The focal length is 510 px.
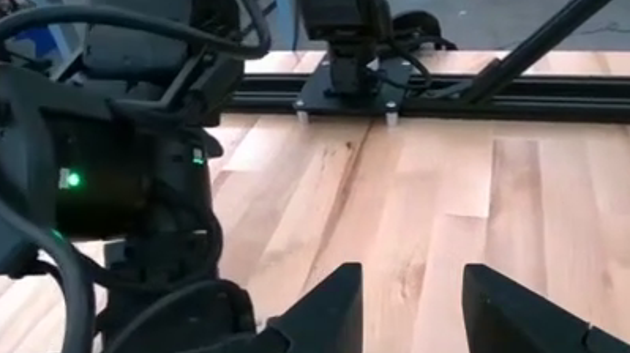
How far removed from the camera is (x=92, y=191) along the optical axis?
0.212 m

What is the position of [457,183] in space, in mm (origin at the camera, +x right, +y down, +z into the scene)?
(136, 7, 478)

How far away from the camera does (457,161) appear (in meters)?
0.506

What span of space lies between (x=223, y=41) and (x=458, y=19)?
9.990 ft

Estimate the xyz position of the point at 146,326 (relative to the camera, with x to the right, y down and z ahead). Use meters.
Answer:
(-0.069, 0.062, 0.215)

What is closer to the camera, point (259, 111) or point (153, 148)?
point (153, 148)

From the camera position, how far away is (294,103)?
0.611m

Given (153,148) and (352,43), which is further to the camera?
(352,43)

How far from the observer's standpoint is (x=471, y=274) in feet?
0.319

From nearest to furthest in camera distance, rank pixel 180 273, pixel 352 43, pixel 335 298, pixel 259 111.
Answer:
pixel 335 298, pixel 180 273, pixel 352 43, pixel 259 111

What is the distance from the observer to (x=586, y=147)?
1.605 feet

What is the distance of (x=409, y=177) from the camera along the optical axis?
496mm

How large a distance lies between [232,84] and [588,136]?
39.8 centimetres

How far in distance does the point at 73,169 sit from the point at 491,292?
17.2 cm

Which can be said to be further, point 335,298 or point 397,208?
point 397,208

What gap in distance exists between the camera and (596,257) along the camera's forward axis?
14.75 inches

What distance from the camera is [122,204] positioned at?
0.753 ft

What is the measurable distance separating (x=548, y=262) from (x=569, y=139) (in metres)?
0.184

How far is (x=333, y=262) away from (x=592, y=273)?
202mm

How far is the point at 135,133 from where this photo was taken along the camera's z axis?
0.804ft

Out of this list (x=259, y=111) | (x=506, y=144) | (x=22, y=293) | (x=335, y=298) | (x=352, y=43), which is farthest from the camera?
(x=259, y=111)

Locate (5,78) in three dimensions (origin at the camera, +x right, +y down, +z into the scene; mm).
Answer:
(-110, -35, 196)

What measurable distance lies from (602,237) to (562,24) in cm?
21.5
